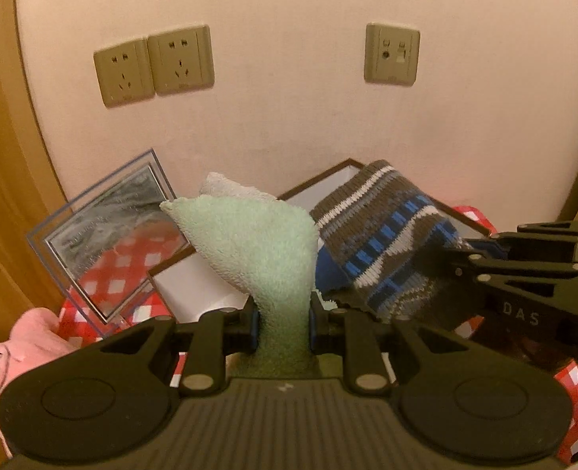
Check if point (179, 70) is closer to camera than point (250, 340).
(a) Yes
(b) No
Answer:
b
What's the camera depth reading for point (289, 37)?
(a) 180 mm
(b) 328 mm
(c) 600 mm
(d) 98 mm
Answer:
b
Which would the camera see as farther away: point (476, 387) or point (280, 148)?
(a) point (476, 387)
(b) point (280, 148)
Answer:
b
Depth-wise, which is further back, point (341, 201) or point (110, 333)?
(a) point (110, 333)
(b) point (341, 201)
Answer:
a
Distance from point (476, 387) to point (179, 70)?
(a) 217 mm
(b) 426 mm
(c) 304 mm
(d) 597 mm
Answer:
b
